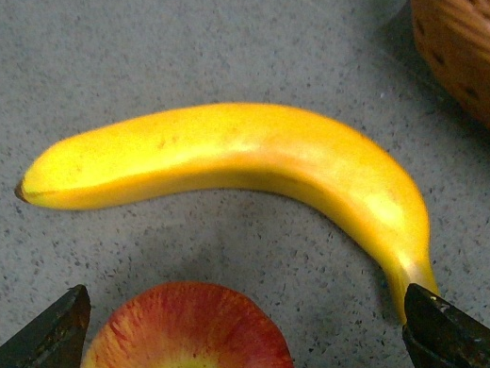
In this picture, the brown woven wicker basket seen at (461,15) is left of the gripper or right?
right
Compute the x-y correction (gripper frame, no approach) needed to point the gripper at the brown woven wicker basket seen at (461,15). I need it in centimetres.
right by 9.7, up by 6.3
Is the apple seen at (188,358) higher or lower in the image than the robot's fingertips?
lower
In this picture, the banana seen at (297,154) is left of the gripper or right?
right
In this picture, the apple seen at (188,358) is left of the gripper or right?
left
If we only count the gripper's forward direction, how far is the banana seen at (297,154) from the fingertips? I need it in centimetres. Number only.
7.0
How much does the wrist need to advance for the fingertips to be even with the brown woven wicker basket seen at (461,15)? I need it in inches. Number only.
3.8
